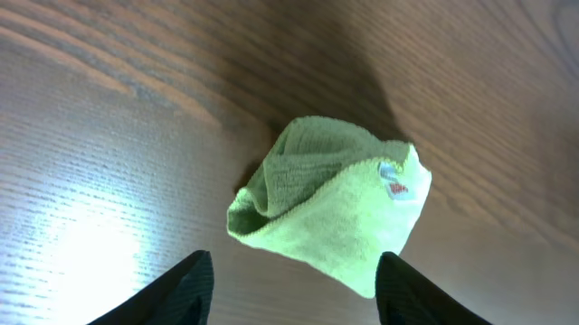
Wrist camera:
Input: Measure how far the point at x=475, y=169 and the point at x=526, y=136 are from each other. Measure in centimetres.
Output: About 8.4 cm.
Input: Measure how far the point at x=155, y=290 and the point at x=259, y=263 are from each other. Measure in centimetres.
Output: About 18.3 cm.
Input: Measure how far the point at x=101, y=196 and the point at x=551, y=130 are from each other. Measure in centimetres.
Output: About 47.0 cm.
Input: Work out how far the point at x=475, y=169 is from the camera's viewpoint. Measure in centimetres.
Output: Estimated at 31.4 cm.
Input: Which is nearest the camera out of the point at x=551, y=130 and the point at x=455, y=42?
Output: It's the point at x=455, y=42.
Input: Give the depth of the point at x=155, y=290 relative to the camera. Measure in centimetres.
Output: Somewhere near 6.8 cm.
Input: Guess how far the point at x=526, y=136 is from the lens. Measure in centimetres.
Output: It's about 33.5 cm away.
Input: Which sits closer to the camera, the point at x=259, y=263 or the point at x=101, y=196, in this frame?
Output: That's the point at x=101, y=196.
